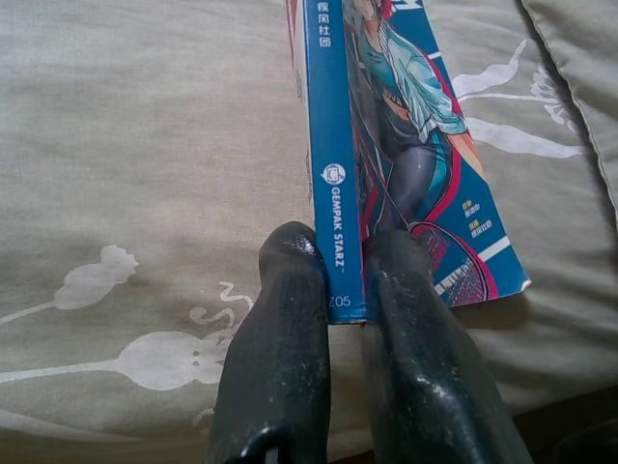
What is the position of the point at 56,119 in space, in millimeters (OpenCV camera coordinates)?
(-96, -43, 147)

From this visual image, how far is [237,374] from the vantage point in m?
0.060

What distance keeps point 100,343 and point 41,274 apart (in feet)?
0.102

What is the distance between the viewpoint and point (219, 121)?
0.554 ft

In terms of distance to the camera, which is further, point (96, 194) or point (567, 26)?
point (567, 26)

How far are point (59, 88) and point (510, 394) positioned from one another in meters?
0.227

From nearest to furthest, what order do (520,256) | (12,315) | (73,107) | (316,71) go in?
(316,71)
(12,315)
(73,107)
(520,256)

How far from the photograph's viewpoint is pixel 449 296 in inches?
6.35

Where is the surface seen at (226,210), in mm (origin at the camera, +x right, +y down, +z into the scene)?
(-34, -9, 157)

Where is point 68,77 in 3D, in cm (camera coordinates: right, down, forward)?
(-9.6, -6.2, 15.3)

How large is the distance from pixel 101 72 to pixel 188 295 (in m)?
0.099

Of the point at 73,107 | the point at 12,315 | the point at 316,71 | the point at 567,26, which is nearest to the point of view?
the point at 316,71

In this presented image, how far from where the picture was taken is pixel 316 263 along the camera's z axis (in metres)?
0.084

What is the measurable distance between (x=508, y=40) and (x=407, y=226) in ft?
0.477

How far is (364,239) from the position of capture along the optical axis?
0.313 ft

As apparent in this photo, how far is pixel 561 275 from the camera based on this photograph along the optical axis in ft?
0.590

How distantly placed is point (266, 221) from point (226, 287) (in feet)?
0.101

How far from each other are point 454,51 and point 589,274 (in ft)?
0.440

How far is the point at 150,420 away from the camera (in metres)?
0.134

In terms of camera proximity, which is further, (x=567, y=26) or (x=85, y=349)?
(x=567, y=26)

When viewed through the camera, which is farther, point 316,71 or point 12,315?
point 12,315

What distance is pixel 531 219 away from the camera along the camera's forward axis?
0.607ft

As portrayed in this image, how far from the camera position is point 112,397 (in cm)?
12.9
